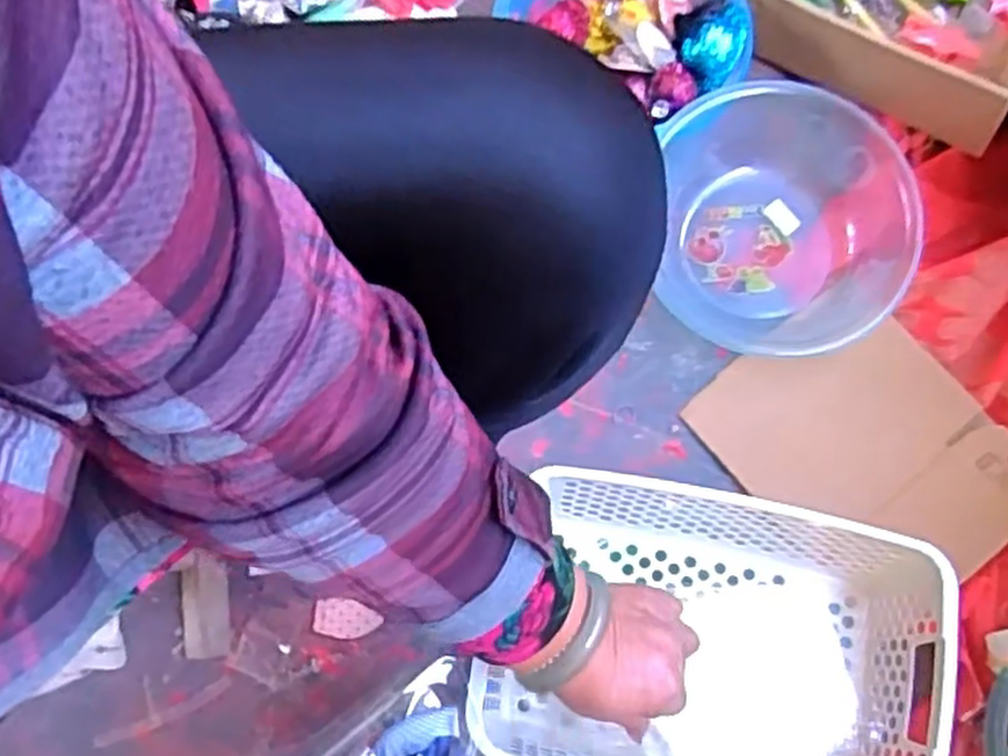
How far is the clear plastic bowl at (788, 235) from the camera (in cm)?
74.4
